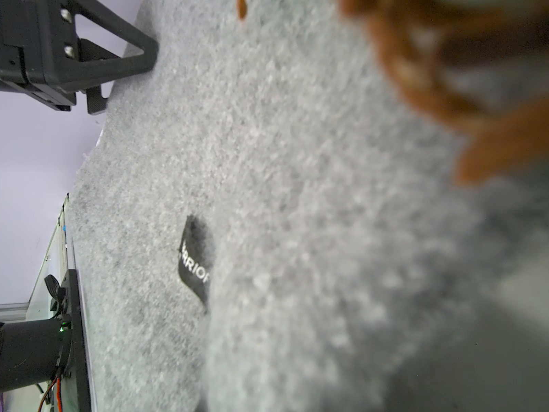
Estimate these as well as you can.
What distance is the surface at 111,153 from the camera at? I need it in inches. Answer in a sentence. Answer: From the lens, the surface at 111,153 is about 8.9 in away.
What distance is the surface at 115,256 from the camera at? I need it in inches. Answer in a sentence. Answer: From the lens, the surface at 115,256 is about 8.0 in away.
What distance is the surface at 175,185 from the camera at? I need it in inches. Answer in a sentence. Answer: From the lens, the surface at 175,185 is about 5.9 in away.
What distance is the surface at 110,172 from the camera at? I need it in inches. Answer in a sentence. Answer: From the lens, the surface at 110,172 is about 8.7 in away.
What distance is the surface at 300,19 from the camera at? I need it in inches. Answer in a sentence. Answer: From the lens, the surface at 300,19 is about 3.4 in away.
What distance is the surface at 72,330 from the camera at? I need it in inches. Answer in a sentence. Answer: From the lens, the surface at 72,330 is about 10.1 in away.
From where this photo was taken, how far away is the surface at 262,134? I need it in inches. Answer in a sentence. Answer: The depth of the surface at 262,134 is 3.7 in.
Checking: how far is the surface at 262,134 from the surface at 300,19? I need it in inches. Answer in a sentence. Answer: A string stretched from the surface at 262,134 to the surface at 300,19 would measure 1.6 in.
